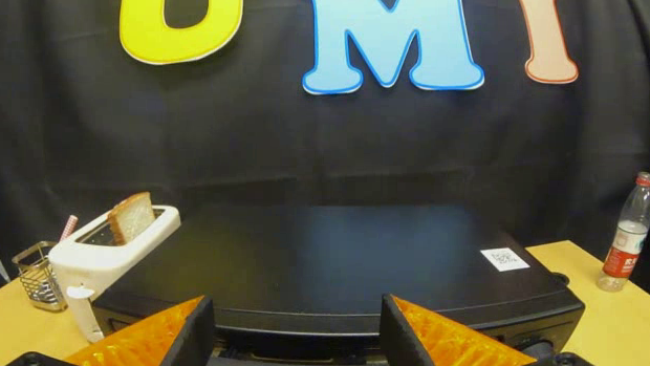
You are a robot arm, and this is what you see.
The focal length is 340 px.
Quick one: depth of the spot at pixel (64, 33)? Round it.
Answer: around 49 centimetres
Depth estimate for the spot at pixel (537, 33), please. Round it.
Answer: around 54 centimetres
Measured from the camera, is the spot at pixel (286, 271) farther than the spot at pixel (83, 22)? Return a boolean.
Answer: false
